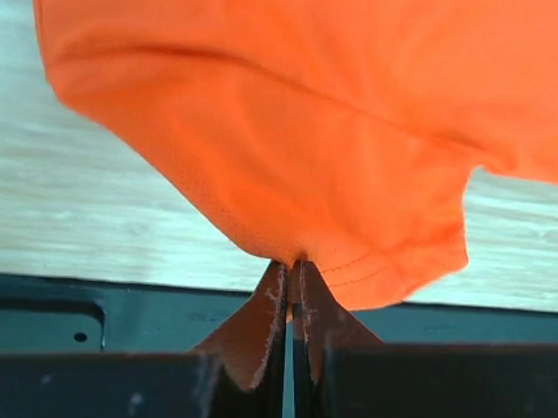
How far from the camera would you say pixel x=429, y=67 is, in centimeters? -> I'd estimate 21.8 centimeters.
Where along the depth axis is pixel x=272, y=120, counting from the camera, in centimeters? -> Pixel x=272, y=120 sits about 21.5 centimeters away.
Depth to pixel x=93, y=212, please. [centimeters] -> About 23.4 centimeters from the camera.
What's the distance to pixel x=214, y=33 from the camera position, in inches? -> It's about 7.7 inches away.
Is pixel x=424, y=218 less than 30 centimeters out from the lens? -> yes
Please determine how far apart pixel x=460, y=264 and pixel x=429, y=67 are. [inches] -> Around 4.3 inches, point to point.
